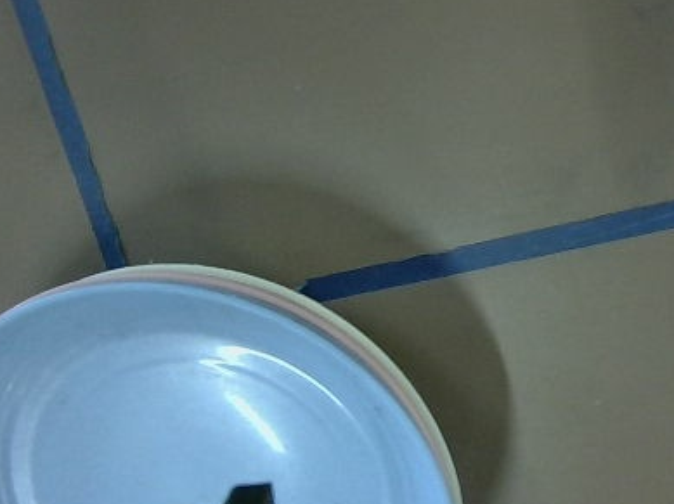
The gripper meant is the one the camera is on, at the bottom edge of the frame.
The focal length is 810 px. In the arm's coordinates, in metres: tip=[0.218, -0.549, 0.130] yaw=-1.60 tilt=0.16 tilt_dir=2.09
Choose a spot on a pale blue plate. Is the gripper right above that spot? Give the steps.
Pale blue plate: at (90, 432)
Going straight down, the gripper lands at: (530, 298)
Gap right in the picture ≈ -0.174 m
Gap up in the picture ≈ -0.058 m
Picture right, in the arm's axes = (cos(yaw), sin(yaw)) = (cos(-1.60), sin(-1.60)) = (-0.029, -1.000)
Picture up, in the arm's axes = (-sin(yaw), cos(yaw)) = (1.000, -0.029)
Move = gap right × picture right + gap up × picture up = -0.174 × (-0.029, -1.000) + (-0.058) × (1.000, -0.029) = (-0.053, 0.176) m
New position = tip + move = (0.218, -0.549) + (-0.053, 0.176) = (0.165, -0.373) m
Distance to move = √((-0.053)² + 0.176²) = 0.184 m
Lined up (within 0.02 m)? 0.184 ≥ 0.02, so no
